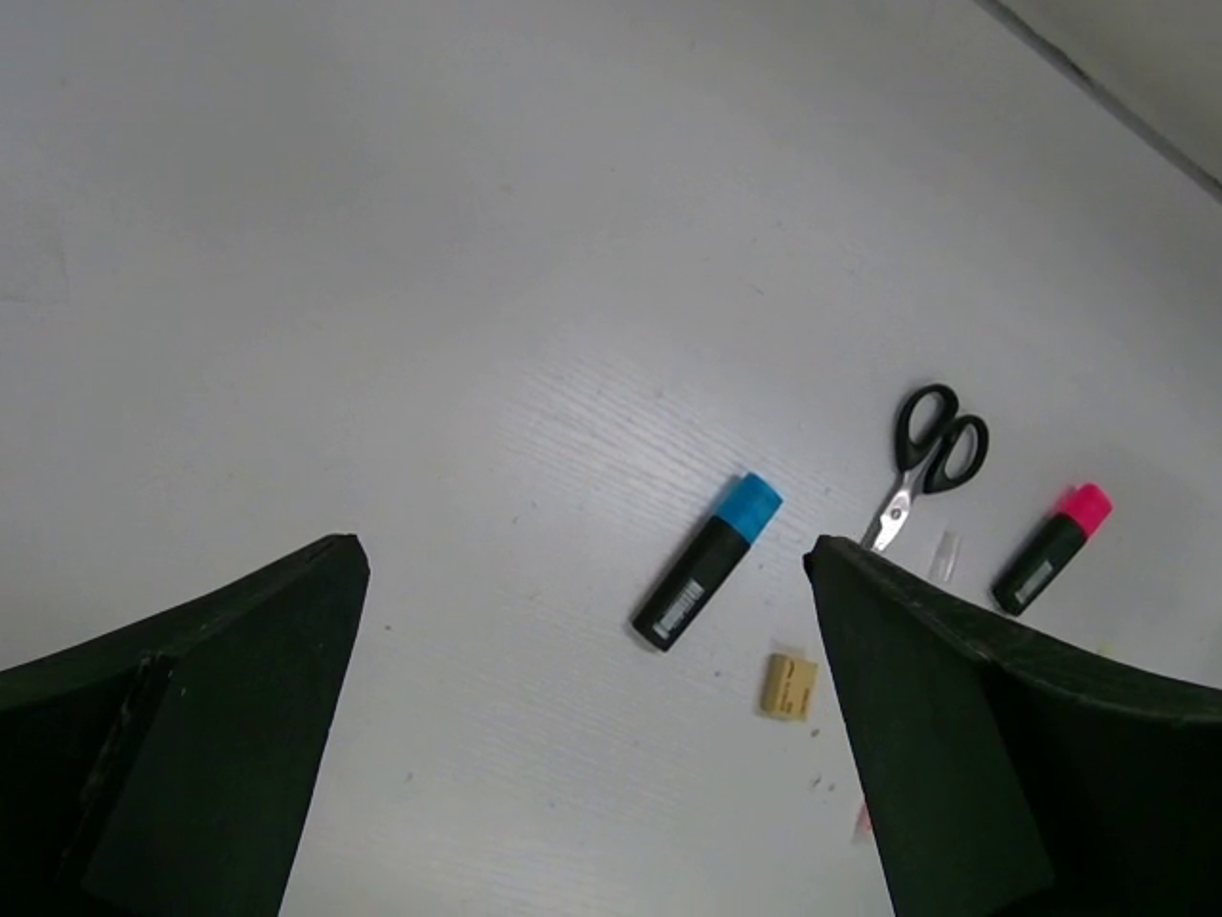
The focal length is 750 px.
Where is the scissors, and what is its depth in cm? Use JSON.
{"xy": [923, 476], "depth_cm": 45.3}
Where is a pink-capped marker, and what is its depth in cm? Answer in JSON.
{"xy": [1083, 507], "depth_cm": 47.9}
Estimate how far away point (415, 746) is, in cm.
34.8
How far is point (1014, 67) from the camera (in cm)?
51.1
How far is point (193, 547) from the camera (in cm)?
32.4
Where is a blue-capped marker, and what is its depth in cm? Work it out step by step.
Location: (732, 530)
Endpoints: (646, 639), (766, 486)
Apparent size = √((766 − 646)² + (639 − 486)²) = 194 px
Physical size ≈ 10.4 cm
Depth = focal length × physical size / apparent size = 750 × 10.4 / 194 = 40.2 cm
